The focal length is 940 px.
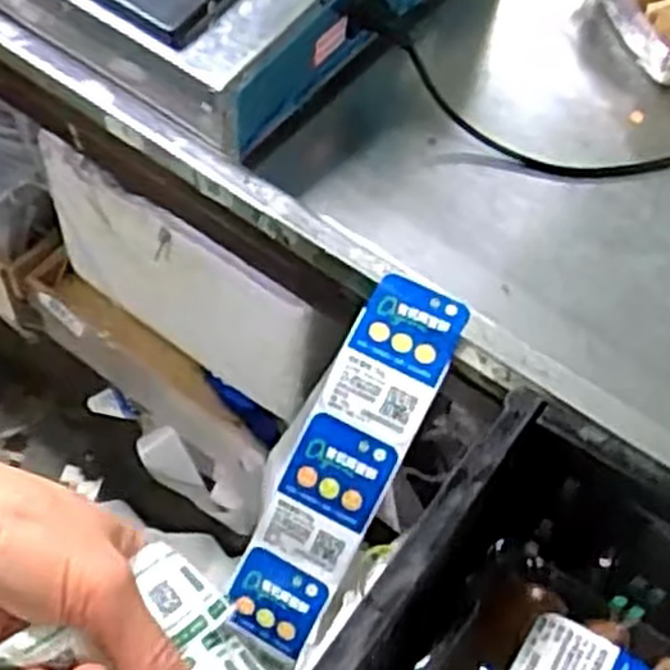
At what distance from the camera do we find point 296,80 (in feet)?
2.198

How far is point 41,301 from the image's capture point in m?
0.953

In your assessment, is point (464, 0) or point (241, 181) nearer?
point (241, 181)

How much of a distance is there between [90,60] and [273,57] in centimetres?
13.6

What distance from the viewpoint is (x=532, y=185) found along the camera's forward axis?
0.699 meters

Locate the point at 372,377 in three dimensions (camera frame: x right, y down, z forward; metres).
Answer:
(0.023, 0.026, 0.575)

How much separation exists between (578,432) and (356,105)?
1.463ft

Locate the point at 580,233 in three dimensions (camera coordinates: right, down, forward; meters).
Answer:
(0.176, -0.072, 0.683)

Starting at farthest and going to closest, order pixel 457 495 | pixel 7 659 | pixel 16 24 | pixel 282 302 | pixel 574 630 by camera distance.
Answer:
pixel 282 302 > pixel 16 24 > pixel 574 630 > pixel 457 495 > pixel 7 659

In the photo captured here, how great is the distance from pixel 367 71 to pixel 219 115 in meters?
0.190

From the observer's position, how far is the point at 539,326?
630mm

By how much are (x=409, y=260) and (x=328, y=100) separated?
181 millimetres

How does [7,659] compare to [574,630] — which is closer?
[7,659]

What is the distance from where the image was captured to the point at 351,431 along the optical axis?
0.576 metres

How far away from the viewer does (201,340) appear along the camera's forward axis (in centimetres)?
90.6

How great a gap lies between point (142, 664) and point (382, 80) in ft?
1.989

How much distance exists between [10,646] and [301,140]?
1.720 feet

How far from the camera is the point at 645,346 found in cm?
63.8

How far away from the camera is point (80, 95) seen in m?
0.658

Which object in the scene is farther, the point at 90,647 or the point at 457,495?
the point at 457,495

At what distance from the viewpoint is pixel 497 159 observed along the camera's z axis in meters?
0.700

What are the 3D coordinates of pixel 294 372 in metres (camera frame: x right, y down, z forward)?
(-0.037, 0.034, 0.842)

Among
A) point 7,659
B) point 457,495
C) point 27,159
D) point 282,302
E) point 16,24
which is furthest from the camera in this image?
point 27,159
